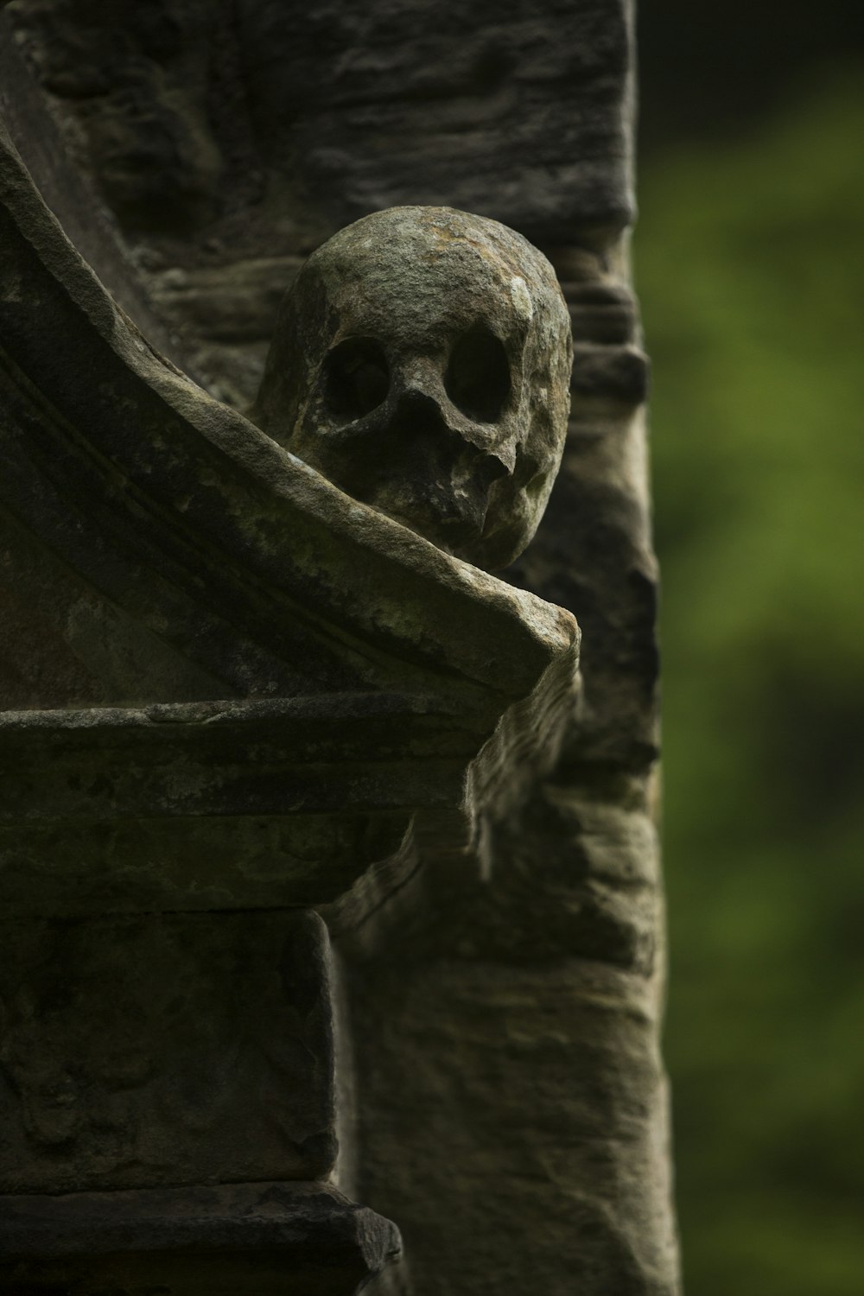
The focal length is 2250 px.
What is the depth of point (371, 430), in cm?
105.4
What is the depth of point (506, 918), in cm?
137.3
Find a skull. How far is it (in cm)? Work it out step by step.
Location: (427, 376)
Endpoints: (362, 220), (504, 565)
Size in pixels = √((504 − 362)² + (565 − 220)²) = 373 px
Real size ≈ 18.0 cm
Distance from the camera = focal length × real size ÷ size in pixels = 2250 × 18.0 ÷ 373 = 108.6 cm
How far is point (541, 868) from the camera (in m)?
1.375
